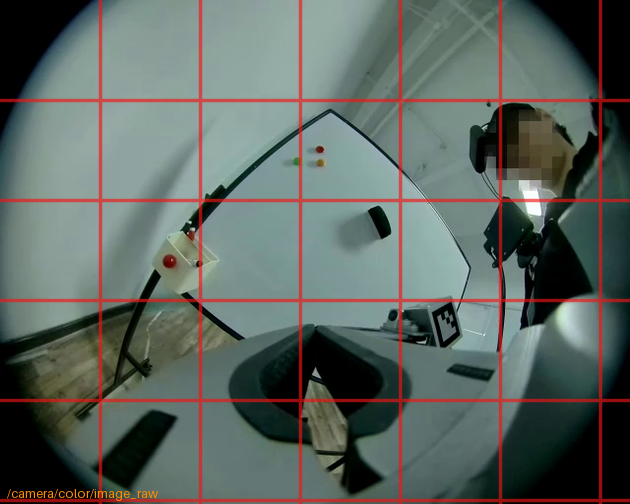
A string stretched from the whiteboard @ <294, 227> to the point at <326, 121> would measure 48 cm.
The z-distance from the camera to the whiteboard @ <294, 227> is 43 cm.
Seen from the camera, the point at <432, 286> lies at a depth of 56 cm.
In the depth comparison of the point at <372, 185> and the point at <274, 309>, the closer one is the point at <274, 309>.
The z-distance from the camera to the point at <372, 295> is 48 cm.
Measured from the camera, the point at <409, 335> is 15 cm away.
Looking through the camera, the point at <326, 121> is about 50 cm away.
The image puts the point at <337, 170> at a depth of 49 cm.
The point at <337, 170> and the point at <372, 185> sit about 15 cm from each other.
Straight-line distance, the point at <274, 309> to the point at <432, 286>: 67 cm.
